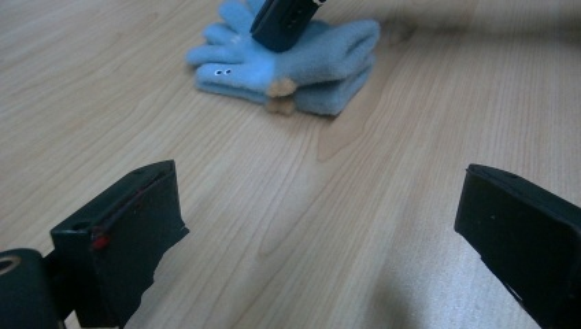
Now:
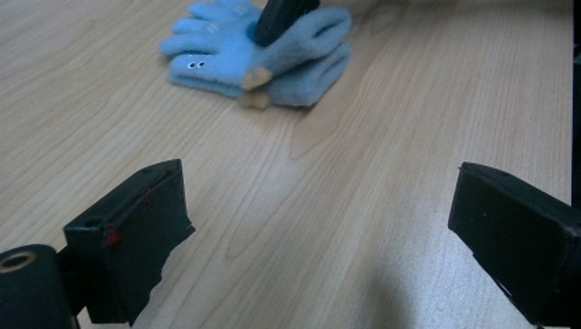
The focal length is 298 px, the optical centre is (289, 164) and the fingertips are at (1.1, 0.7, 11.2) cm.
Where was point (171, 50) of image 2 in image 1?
[197, 59]
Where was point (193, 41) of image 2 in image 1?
[218, 52]
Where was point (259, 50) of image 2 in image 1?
[285, 60]
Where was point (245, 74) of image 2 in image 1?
[271, 82]
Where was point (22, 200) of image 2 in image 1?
[54, 199]
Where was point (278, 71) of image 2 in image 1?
[306, 78]
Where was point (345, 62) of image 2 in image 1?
[369, 71]
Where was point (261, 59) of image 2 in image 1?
[287, 69]
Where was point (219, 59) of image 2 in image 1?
[246, 67]
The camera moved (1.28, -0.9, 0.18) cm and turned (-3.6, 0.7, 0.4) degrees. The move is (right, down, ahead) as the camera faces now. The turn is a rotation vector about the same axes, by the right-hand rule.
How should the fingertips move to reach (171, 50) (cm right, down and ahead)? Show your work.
Match in image 1: (197, 59)
Lens distortion: small
Corrected for the turn = (197, 59) rotated by (3.6, -0.7, -0.4) degrees = (190, 38)
Shift in x = 190 - 171 = 19 px
Pixels from centre = 190 - 289 = -99 px
Depth = (focal length * move right - pixels from centre * move ahead) / shift = (298 * 1.28 - (-99) * 0.18) / 19 = (381.44 - (-17.82)) / 19 = 399.26 / 19 = 21.0 cm
Right of the camera = (x - centre x) * depth / focal length = (171 - 289) * 21.0 / 298 = -8.3 cm
Down from the camera = (y - centre y) * depth / focal length = (50 - 164) * 21.0 / 298 = -8.0 cm
Offset = (right, down, depth) - fingertips = (-8.3, -8.0, 21.0) - (1.1, 0.7, 11.2) = (-9.4, -8.7, 9.8) cm
Would the fingertips close on that exact spot? no
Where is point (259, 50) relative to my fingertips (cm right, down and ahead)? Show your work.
Match in image 1: (285, 60)
Lens distortion: small
Corrected for the turn = (285, 60) rotated by (3.6, -0.7, -0.4) degrees = (280, 39)
Shift in x = 280 - 259 = 21 px
Pixels from centre = 280 - 289 = -9 px
Depth = (focal length * move right - pixels from centre * move ahead) / shift = (298 * 1.28 - (-9) * 0.18) / 21 = (381.44 - (-1.62)) / 21 = 383.06 / 21 = 18.2 cm
Right of the camera = (x - centre x) * depth / focal length = (259 - 289) * 18.2 / 298 = -1.8 cm
Down from the camera = (y - centre y) * depth / focal length = (50 - 164) * 18.2 / 298 = -7.0 cm
Offset = (right, down, depth) - fingertips = (-1.8, -7.0, 18.2) - (1.1, 0.7, 11.2) = (-2.9, -7.7, 7.0) cm
Would the fingertips close on that exact spot? no
